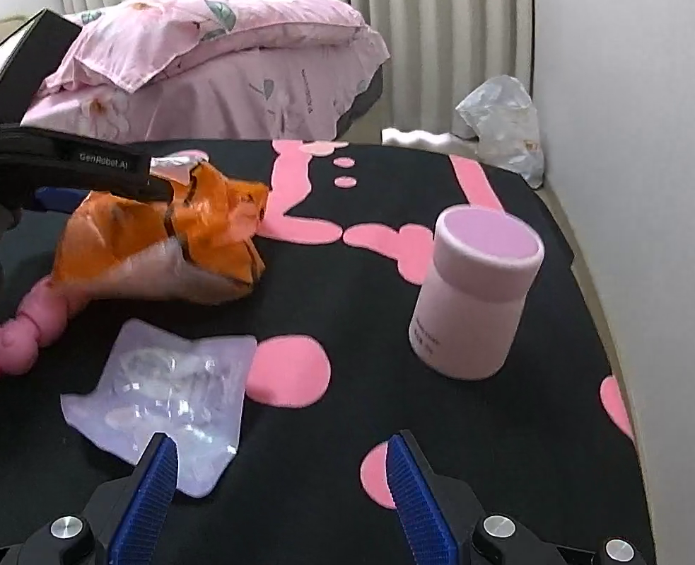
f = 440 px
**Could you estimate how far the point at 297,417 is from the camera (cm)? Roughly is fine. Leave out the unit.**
17

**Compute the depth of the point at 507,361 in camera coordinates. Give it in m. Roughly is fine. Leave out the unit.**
0.21

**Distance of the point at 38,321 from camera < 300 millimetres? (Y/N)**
Y.

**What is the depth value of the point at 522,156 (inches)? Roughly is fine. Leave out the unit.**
62

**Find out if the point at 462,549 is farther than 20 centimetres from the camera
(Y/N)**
N.

